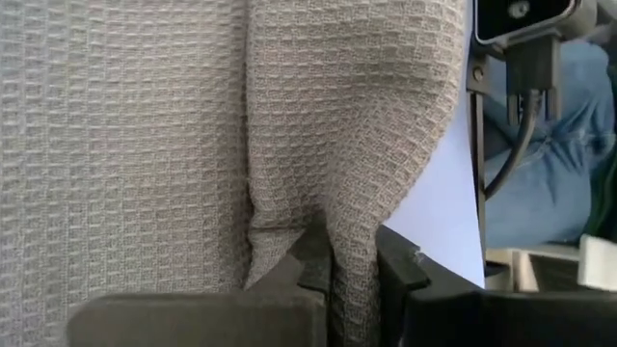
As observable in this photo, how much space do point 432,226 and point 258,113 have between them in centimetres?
10.3

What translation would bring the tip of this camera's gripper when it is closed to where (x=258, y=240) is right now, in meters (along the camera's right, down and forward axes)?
(-0.029, 0.003, 0.001)

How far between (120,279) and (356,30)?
0.104 metres

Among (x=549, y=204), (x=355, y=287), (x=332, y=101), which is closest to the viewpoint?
(x=355, y=287)

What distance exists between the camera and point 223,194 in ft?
0.359

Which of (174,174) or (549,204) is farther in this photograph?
(549,204)

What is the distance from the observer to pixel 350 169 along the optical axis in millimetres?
93

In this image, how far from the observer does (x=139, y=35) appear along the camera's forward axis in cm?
9.7

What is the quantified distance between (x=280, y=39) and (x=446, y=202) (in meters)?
0.116

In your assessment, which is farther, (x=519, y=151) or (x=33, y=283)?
(x=519, y=151)

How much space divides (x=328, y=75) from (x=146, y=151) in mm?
63

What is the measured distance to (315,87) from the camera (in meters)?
0.098

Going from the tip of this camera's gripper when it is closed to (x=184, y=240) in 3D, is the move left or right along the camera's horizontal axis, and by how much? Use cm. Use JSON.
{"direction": "left", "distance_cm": 5.3}

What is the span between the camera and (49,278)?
90mm

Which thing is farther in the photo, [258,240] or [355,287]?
[258,240]

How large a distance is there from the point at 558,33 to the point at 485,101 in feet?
0.154

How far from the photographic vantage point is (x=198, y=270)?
0.106 meters

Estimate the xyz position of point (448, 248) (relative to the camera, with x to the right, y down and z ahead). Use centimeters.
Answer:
(7.0, 3.6, 15.9)

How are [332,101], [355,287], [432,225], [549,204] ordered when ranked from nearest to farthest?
[355,287], [332,101], [432,225], [549,204]

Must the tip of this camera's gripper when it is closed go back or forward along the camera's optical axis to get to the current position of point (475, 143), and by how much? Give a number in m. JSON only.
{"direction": "forward", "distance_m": 0.072}

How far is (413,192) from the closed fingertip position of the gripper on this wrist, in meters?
0.054

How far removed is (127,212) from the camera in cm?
9.8

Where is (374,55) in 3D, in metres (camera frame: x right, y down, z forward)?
(0.018, -0.036, 0.091)

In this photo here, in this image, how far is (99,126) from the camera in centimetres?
9.5

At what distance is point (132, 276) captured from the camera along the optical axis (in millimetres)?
98

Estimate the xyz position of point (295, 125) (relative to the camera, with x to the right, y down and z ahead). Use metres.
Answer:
(-0.005, -0.017, 0.101)

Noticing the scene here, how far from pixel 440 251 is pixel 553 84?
10.1 centimetres
